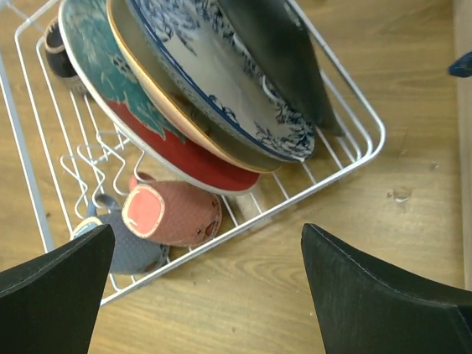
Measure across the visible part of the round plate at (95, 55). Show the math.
Physical span ≈ 17.2 cm
Edge pixels: (62, 0), (224, 194)
Span in pixels = √((224 − 62)² + (194 − 0)²) = 253 px
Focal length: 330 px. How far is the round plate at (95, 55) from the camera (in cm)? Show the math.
Depth = focal length × physical span / span in pixels = 330 × 17.2 / 253 = 22.4 cm
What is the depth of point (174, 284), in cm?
38.5
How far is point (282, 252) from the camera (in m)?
0.346
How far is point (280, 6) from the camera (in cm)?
15.7
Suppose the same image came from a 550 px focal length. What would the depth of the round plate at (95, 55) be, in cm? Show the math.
Depth = focal length × physical span / span in pixels = 550 × 17.2 / 253 = 37.4 cm
